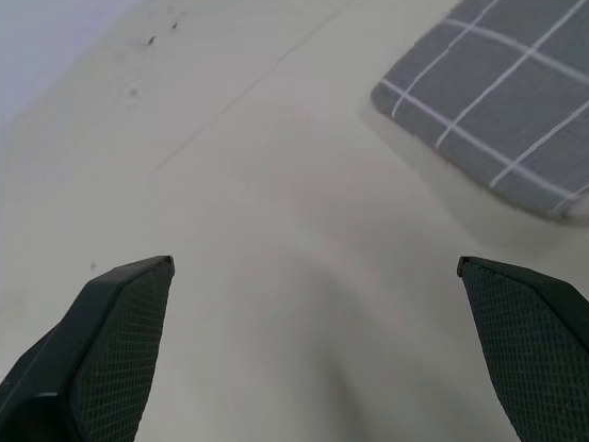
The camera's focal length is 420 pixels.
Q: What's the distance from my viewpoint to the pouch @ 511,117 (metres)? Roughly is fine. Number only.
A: 0.16
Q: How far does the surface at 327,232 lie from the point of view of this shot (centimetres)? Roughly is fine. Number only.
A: 19
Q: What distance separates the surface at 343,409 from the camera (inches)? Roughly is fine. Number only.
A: 5
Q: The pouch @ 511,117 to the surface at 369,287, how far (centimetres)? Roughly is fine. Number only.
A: 8
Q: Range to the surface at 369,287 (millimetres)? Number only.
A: 162
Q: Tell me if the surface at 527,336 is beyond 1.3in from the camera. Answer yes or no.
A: yes
